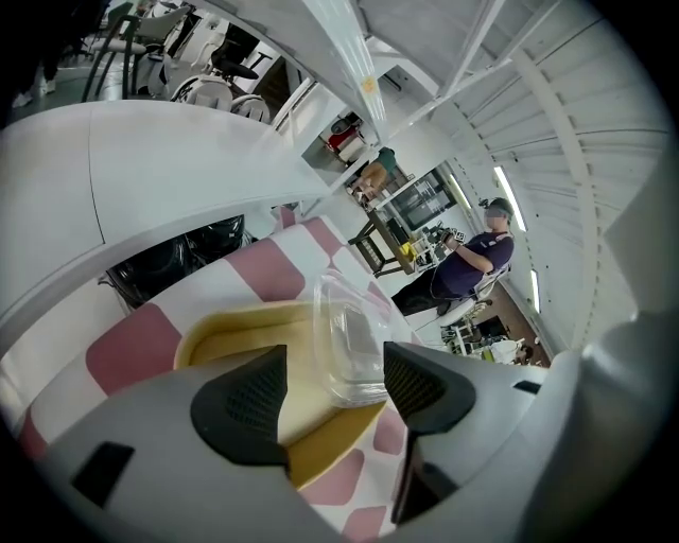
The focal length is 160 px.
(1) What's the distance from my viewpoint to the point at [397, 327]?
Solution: 320mm from the camera.
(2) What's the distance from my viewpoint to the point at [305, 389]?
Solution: 126mm from the camera.
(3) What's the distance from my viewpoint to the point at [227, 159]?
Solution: 371mm from the camera.
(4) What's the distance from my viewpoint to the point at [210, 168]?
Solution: 309mm from the camera.
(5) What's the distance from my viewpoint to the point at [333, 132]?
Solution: 3038mm from the camera.
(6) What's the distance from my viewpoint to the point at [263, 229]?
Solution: 893mm from the camera.
